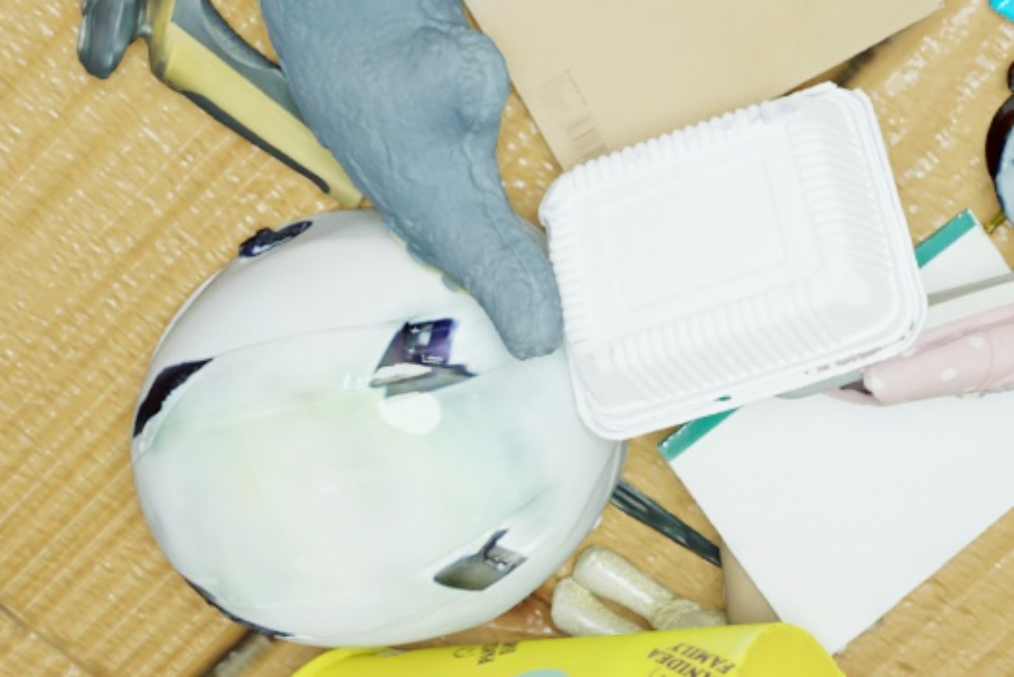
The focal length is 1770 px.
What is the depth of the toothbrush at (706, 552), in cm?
98.7
